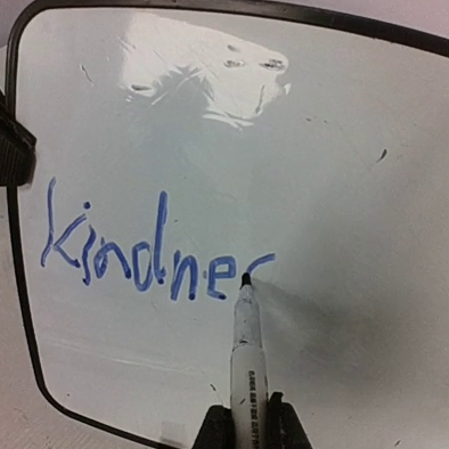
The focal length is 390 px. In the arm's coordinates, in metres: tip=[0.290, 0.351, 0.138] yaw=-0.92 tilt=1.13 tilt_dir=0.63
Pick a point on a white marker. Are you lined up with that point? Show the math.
White marker: at (247, 349)
Going straight down, the gripper lands at: (256, 423)
Error right in the picture ≈ -0.002 m
Error up in the picture ≈ 0.020 m
Picture right, in the arm's axes = (cos(yaw), sin(yaw)) = (cos(-0.92), sin(-0.92)) = (0.606, -0.796)
Picture up, in the arm's axes = (-sin(yaw), cos(yaw)) = (0.796, 0.606)
Move = error right × picture right + error up × picture up = -0.002 × (0.606, -0.796) + 0.020 × (0.796, 0.606) = (0.015, 0.014) m
Goal = tip + move = (0.290, 0.351) + (0.015, 0.014) = (0.305, 0.365) m
Length of the move = √(0.015² + 0.014²) = 0.021 m
Lined up (within 0.02 m)? 0.021 ≥ 0.02, so no
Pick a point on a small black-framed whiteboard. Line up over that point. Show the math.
Small black-framed whiteboard: at (405, 236)
Going straight down, the gripper lands at: (256, 423)
Error right in the picture ≈ 0.049 m
Error up in the picture ≈ 0.054 m
Picture right, in the arm's axes = (cos(yaw), sin(yaw)) = (cos(-0.92), sin(-0.92)) = (0.606, -0.796)
Picture up, in the arm's axes = (-sin(yaw), cos(yaw)) = (0.796, 0.606)
Move = error right × picture right + error up × picture up = 0.049 × (0.606, -0.796) + 0.054 × (0.796, 0.606) = (0.073, -0.006) m
Goal = tip + move = (0.290, 0.351) + (0.073, -0.006) = (0.363, 0.345) m
Length of the move = √(0.073² + (-0.006)²) = 0.073 m
Lined up before moving (within 0.02 m)? 0.073 ≥ 0.02, so no
